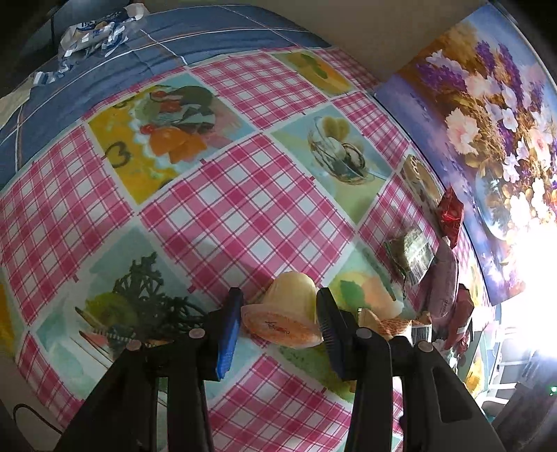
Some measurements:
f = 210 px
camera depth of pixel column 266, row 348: 0.126 metres
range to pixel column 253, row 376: 0.117 metres
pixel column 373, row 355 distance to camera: 0.061 metres
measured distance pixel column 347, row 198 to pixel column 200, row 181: 0.128 metres
